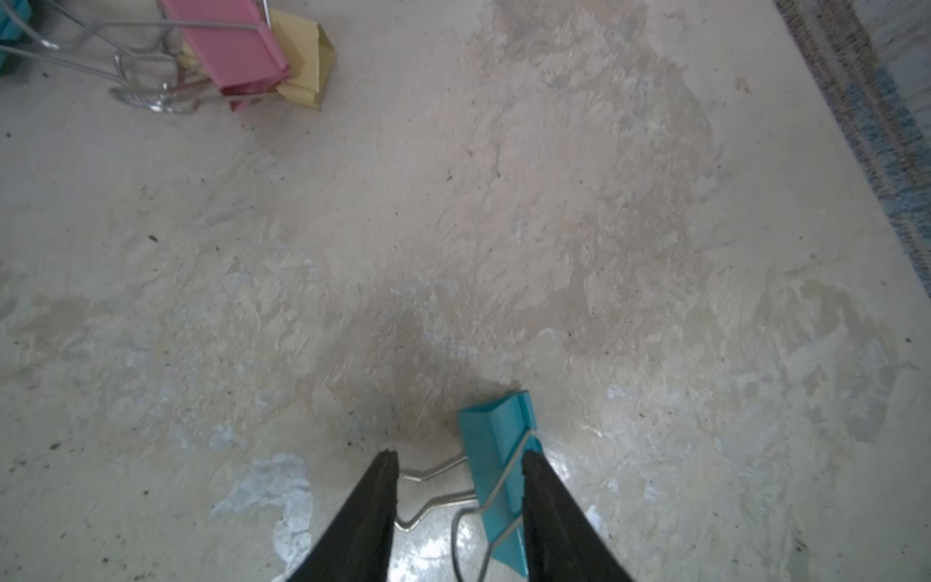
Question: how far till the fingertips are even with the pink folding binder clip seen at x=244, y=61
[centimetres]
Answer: approx. 6.8 centimetres

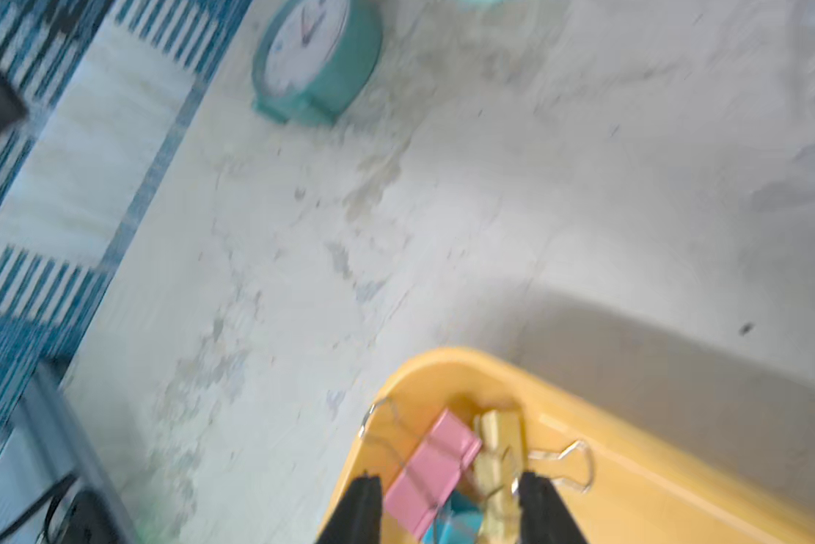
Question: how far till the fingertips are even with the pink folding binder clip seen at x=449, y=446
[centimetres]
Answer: approx. 11.2 centimetres

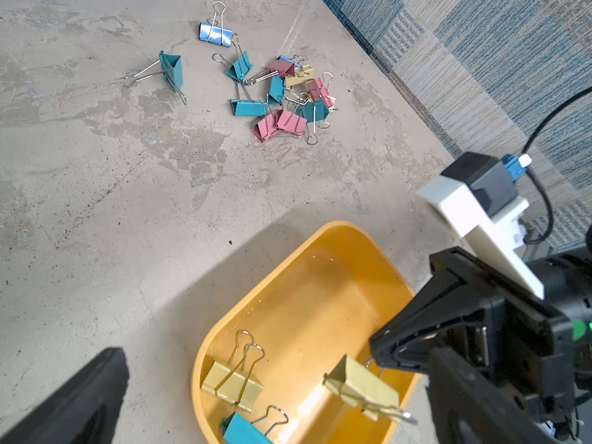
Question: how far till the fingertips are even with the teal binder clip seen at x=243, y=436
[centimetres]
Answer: approx. 8.4 centimetres

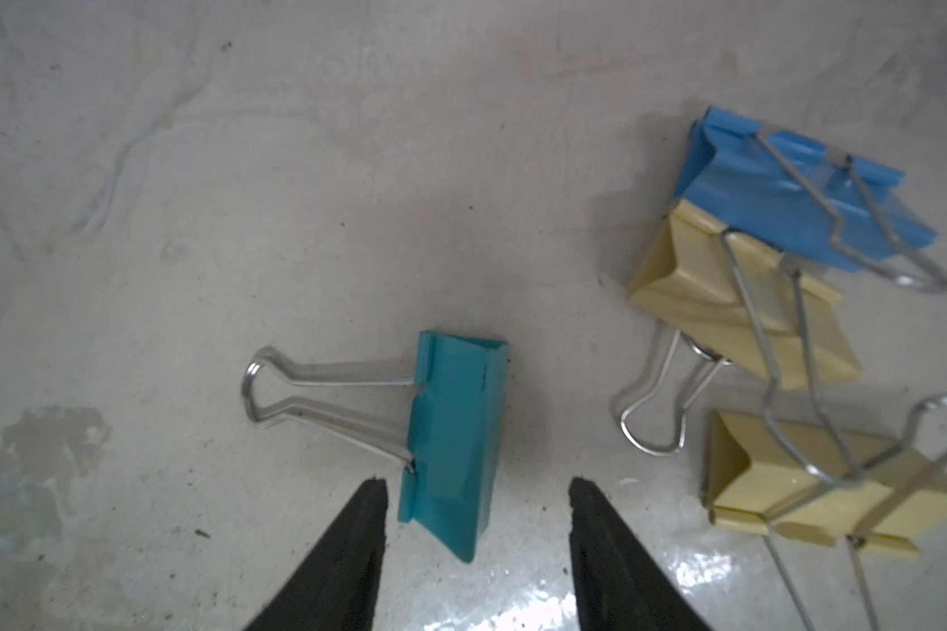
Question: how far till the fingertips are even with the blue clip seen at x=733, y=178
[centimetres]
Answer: approx. 3.0 centimetres

